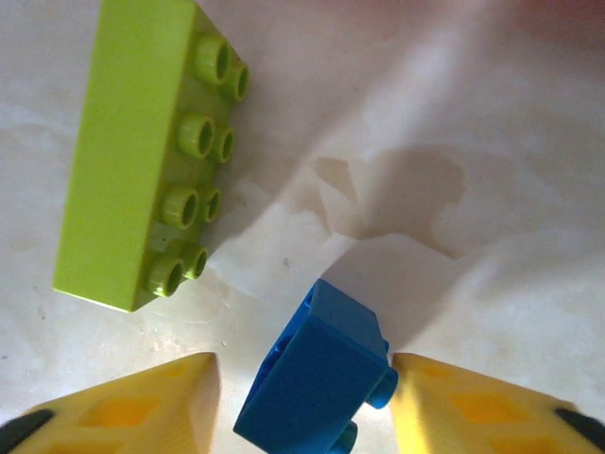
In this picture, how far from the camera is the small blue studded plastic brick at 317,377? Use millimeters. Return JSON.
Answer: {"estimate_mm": 76}
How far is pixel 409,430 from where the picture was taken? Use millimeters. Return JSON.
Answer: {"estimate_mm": 79}
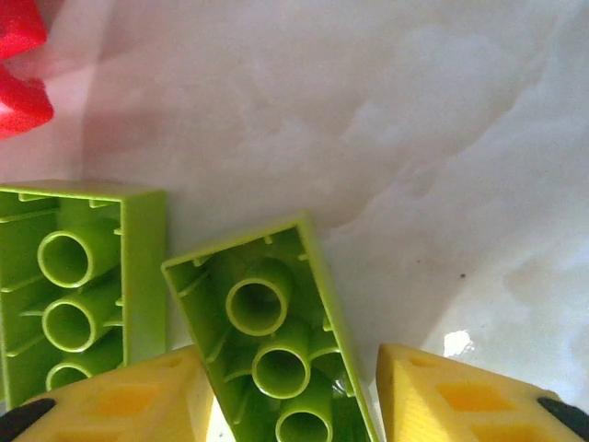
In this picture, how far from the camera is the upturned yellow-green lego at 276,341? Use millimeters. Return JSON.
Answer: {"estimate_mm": 86}
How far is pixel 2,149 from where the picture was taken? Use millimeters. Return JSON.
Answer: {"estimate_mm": 100}
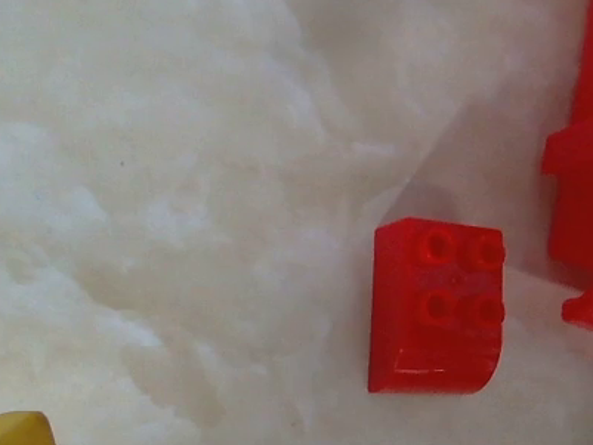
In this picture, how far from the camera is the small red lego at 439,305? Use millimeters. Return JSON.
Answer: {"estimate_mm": 151}
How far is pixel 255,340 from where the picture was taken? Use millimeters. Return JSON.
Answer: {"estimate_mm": 156}
